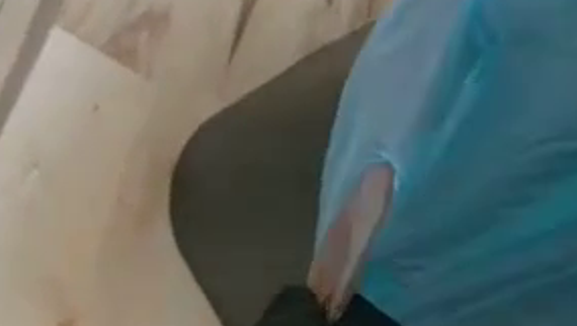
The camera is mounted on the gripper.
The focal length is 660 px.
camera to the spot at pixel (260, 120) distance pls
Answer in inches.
10.0

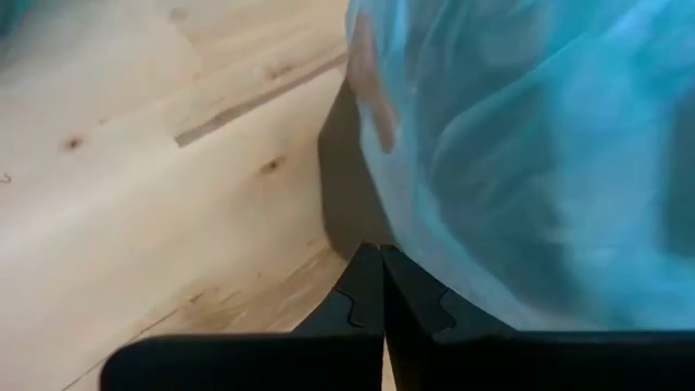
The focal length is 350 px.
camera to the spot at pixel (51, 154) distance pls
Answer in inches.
9.5

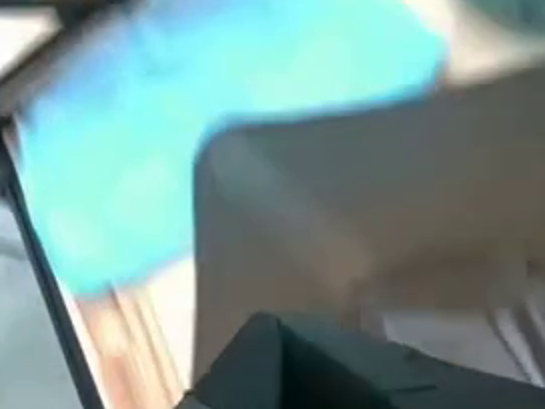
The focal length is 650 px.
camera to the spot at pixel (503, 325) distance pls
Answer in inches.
19.0

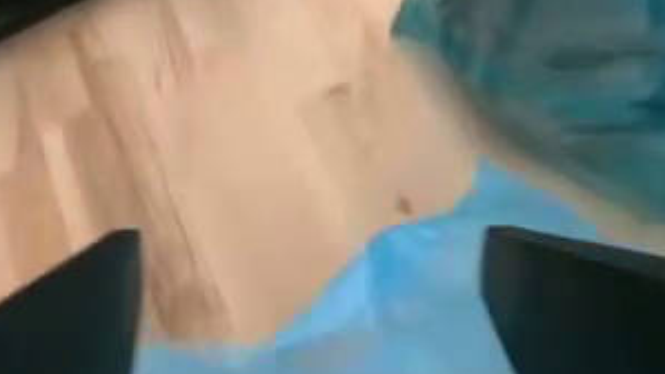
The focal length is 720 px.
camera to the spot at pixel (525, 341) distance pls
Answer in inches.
4.0

